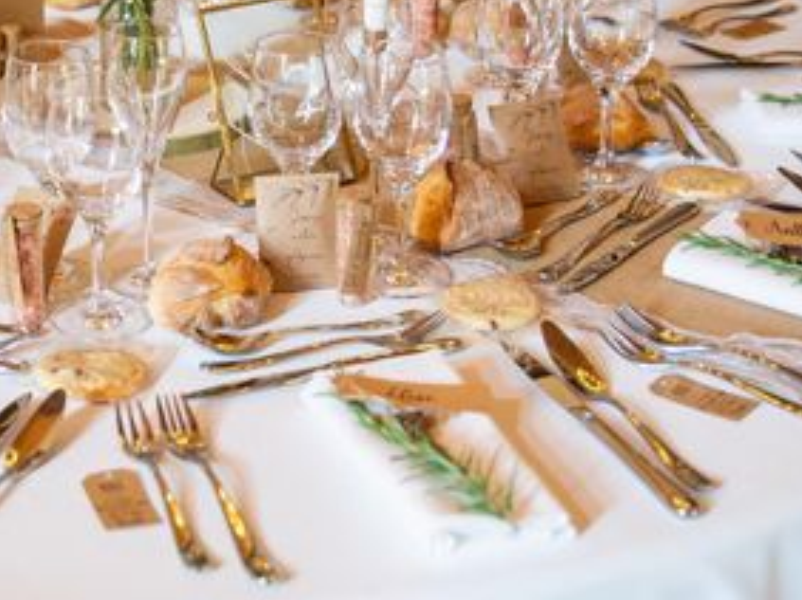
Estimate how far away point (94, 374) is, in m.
1.457
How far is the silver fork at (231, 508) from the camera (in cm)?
133.9
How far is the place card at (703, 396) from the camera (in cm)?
143.6
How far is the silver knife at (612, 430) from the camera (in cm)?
138.2
